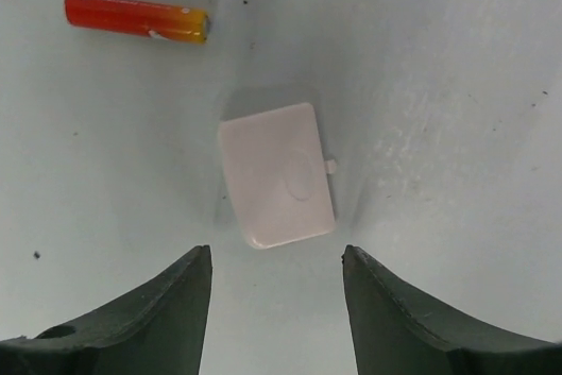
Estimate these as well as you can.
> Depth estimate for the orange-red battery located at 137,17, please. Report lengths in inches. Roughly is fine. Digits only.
5
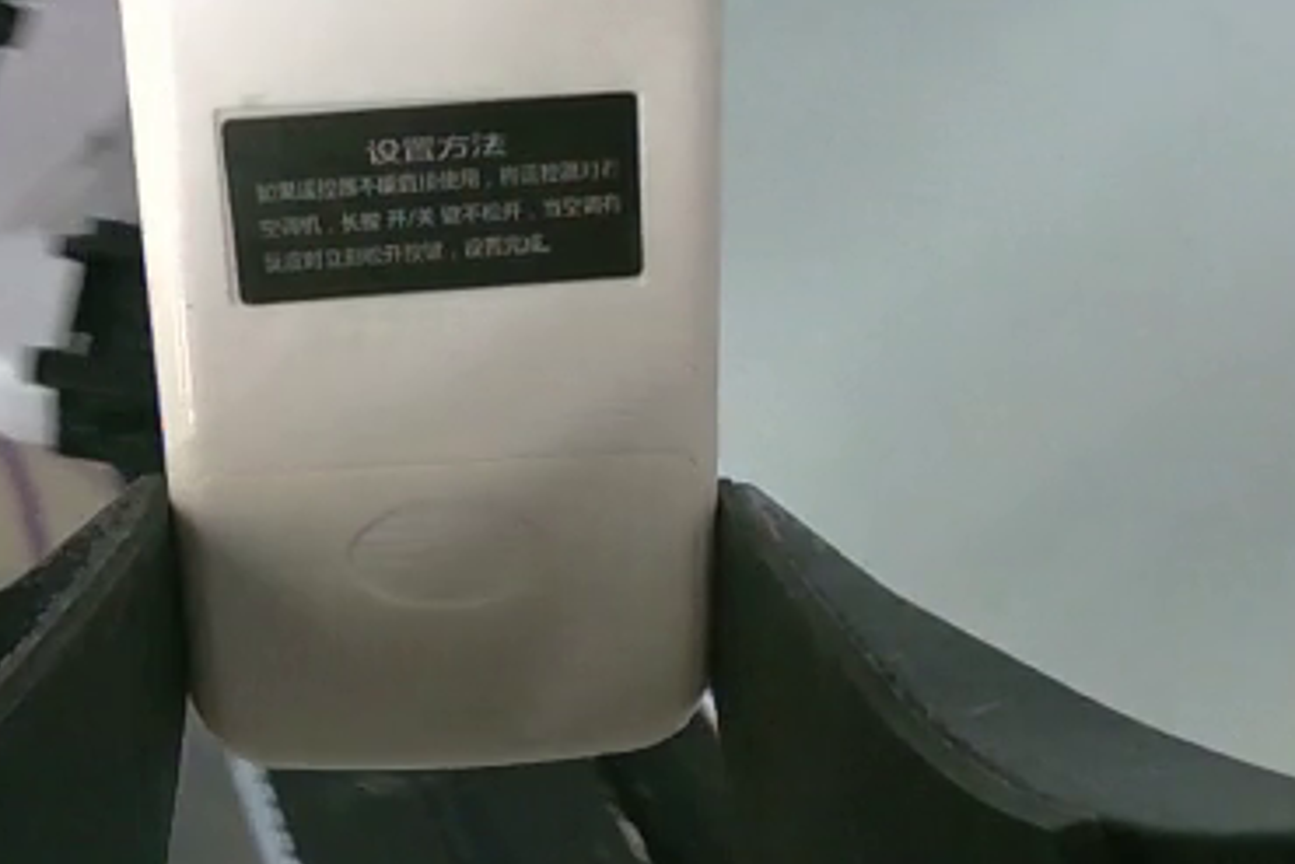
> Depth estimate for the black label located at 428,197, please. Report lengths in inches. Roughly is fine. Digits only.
5
